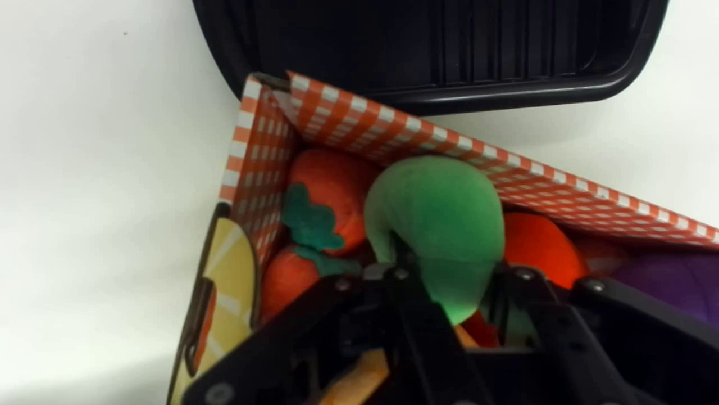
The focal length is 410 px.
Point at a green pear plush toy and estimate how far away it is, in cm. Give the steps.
Position in the image: (433, 203)
Edge pixels: (379, 175), (492, 269)
Size in pixels = sqrt((492 - 379)^2 + (269 - 175)^2) = 147 px
Actual size ≈ 5.5 cm
Depth = focal length * actual size / size in pixels = 410 * 5.5 / 147 = 15.3 cm
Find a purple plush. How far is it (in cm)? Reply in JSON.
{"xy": [677, 277], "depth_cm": 17.5}
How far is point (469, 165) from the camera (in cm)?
16.0
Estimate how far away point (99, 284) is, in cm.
23.9
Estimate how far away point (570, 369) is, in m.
0.079
